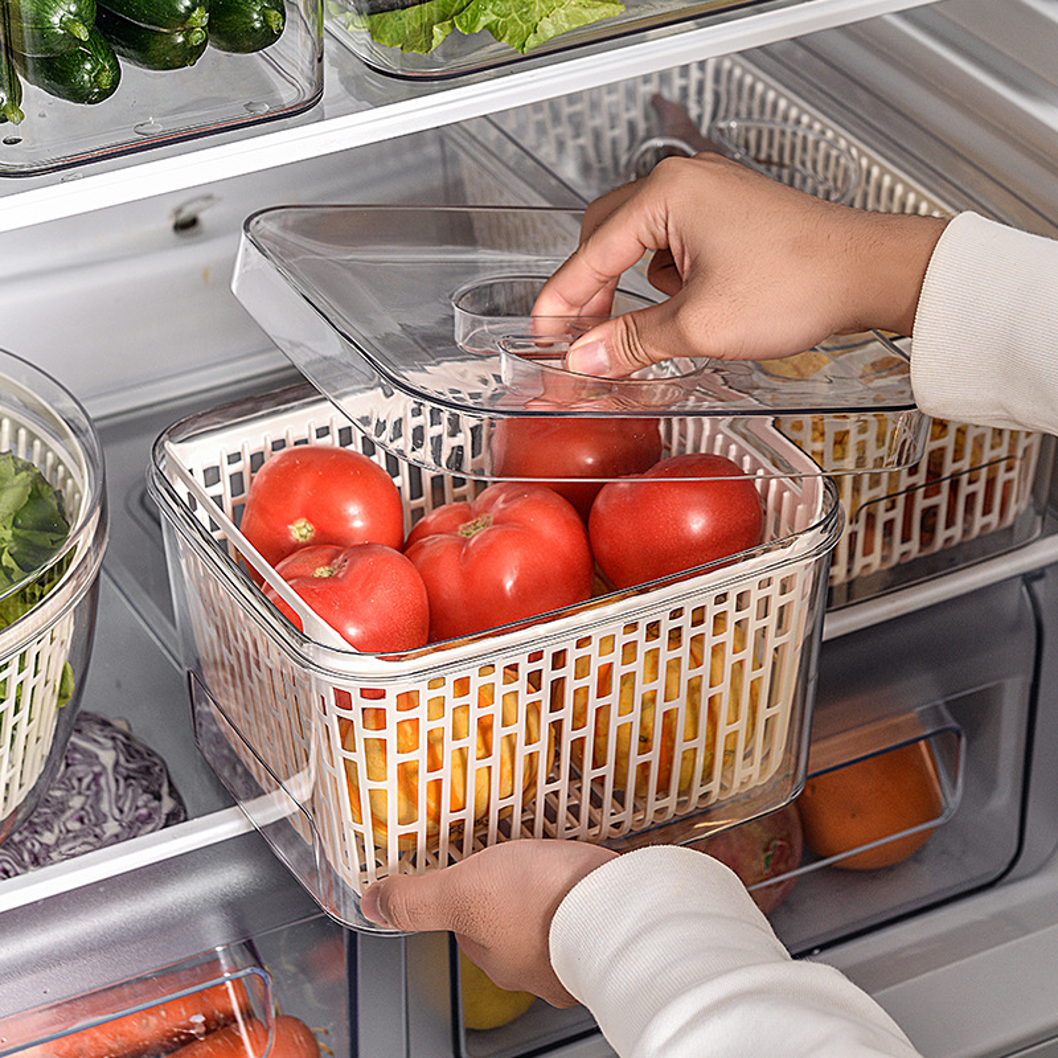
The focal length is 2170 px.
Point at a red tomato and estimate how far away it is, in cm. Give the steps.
Position in the image: (500, 558)
Edges: (422, 578), (586, 536)
Size in pixels = √((586 - 422)² + (578 - 536)²) = 169 px
Actual size ≈ 7.5 cm
Distance from the camera = focal length · actual size / size in pixels = 2170 · 7.5 / 169 = 96.3 cm
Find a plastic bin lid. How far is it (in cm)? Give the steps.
Position in the image: (503, 364)
Edges: (238, 279), (921, 433)
Size in pixels = √((921 - 238)² + (433 - 279)²) = 700 px
Actual size ≈ 30.5 cm
Distance from the camera = focal length · actual size / size in pixels = 2170 · 30.5 / 700 = 94.5 cm
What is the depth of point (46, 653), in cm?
89.7
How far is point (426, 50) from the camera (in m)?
0.908
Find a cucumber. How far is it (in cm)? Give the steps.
Position in the image: (77, 72)
Edges: (25, 77), (121, 68)
Size in pixels = √((121 - 25)² + (77 - 68)²) = 96 px
Actual size ≈ 3.7 cm
Distance from the camera = focal length · actual size / size in pixels = 2170 · 3.7 / 96 = 83.6 cm
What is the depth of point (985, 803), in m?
1.098
